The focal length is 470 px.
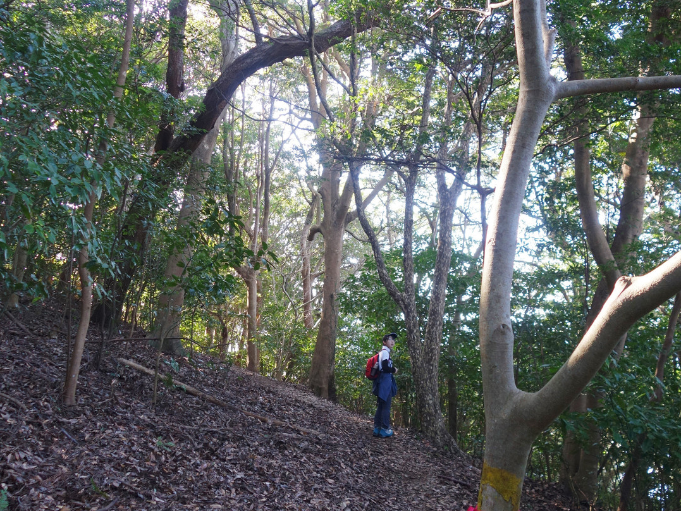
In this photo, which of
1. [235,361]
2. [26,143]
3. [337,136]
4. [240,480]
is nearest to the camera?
[26,143]

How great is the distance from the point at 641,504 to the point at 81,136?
7490 millimetres

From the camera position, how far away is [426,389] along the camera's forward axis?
8.15 metres

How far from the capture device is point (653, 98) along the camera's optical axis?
20.7 feet

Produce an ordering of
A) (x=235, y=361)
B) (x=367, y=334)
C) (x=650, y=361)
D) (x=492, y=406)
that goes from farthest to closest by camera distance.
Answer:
1. (x=235, y=361)
2. (x=367, y=334)
3. (x=650, y=361)
4. (x=492, y=406)

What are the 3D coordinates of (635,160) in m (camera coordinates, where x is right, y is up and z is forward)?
(4.92, 1.58, 7.82)

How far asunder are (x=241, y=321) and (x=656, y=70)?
14397 millimetres

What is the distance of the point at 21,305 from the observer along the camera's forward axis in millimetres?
6821

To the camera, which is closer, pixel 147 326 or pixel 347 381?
pixel 147 326

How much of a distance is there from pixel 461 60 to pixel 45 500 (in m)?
7.25

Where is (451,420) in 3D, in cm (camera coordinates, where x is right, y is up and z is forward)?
(232, -343, 977)

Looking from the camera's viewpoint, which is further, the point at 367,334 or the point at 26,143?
the point at 367,334

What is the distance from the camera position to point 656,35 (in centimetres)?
727

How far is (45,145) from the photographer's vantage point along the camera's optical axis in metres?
2.85

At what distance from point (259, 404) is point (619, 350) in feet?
17.3

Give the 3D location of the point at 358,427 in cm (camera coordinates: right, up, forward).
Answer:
(31, -302, 820)

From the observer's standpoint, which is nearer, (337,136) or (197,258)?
(197,258)

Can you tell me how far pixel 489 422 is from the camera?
3231 mm

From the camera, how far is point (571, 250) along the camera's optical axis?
346 inches

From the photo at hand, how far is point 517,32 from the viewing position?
11.6ft

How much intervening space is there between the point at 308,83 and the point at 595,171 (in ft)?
29.2

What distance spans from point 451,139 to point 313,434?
17.1ft

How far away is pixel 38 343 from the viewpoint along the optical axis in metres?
5.66
